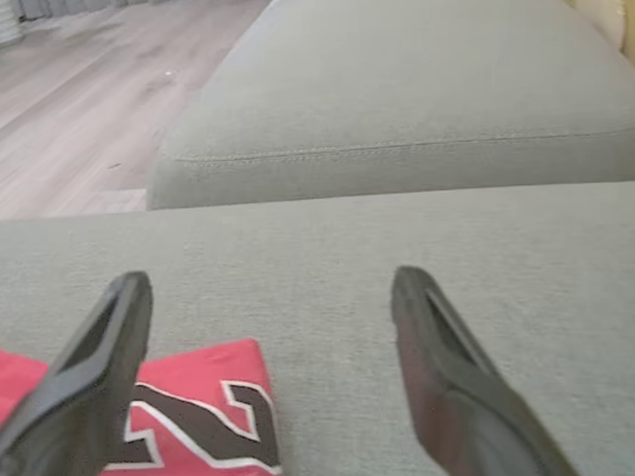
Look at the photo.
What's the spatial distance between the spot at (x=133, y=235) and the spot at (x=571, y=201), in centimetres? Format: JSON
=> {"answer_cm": 28.9}
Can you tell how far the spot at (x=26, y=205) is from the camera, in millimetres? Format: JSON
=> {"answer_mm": 1356}
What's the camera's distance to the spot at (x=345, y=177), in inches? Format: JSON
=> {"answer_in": 23.6}
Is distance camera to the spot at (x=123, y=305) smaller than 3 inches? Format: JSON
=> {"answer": false}
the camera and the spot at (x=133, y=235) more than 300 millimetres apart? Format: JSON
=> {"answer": true}
